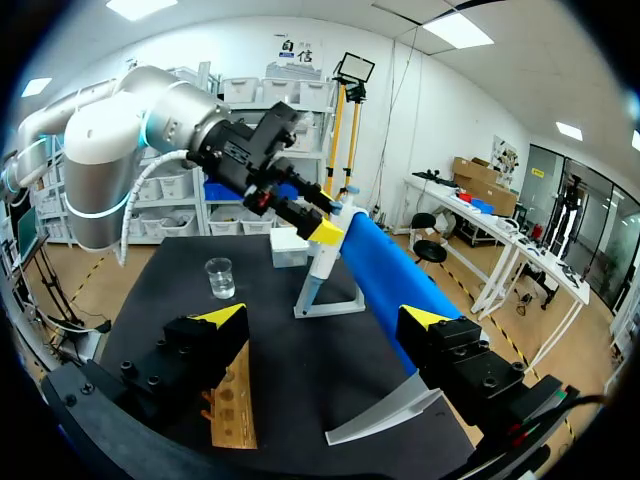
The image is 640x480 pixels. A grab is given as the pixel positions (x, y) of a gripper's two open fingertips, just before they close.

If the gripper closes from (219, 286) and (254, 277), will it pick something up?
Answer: No

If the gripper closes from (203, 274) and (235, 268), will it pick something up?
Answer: Yes

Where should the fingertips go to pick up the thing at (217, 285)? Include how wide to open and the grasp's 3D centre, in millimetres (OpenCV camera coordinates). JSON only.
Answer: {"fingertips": [[203, 279], [237, 272]], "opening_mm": 85, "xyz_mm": [-247, 100, 453]}

